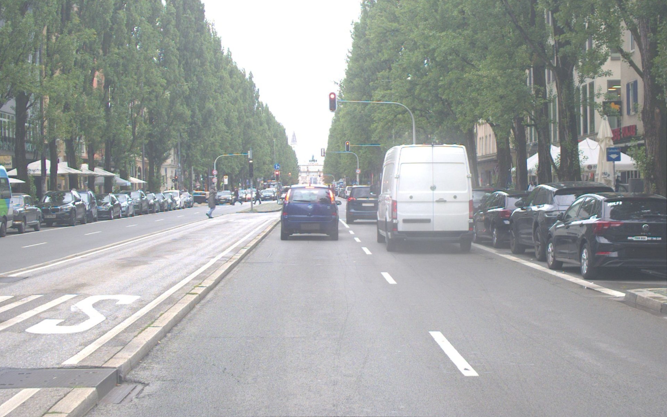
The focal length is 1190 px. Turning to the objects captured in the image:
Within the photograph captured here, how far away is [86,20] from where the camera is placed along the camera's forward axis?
7106 centimetres

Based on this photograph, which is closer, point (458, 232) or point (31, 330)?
point (31, 330)

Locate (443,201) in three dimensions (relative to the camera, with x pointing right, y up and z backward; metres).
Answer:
(2.51, 0.16, -27.27)

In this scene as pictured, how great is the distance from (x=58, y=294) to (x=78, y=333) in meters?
4.10

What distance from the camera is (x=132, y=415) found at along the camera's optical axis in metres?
8.02

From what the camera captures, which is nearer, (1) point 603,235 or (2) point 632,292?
(2) point 632,292

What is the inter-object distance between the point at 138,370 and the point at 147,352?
1.99 ft

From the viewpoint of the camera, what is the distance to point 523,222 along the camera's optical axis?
27694 mm

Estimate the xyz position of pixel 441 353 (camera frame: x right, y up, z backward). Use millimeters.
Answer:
(993, -1330, -11010)

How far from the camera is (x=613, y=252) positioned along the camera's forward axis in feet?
62.2

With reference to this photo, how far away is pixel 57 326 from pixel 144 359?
228cm

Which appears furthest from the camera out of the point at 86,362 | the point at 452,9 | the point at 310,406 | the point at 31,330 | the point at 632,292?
the point at 452,9

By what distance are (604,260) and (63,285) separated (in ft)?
27.9

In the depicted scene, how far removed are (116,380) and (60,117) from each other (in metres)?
62.6

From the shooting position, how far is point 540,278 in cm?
1973

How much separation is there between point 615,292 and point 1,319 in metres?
8.98

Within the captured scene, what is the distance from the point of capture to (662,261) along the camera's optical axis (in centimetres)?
1894

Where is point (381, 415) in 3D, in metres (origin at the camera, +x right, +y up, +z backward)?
(0.32, -1.38, -8.01)

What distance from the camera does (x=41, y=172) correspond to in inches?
2719

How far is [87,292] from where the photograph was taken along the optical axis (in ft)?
52.1

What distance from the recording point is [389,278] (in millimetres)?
20036

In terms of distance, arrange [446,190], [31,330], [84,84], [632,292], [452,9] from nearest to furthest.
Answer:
[31,330], [632,292], [446,190], [452,9], [84,84]
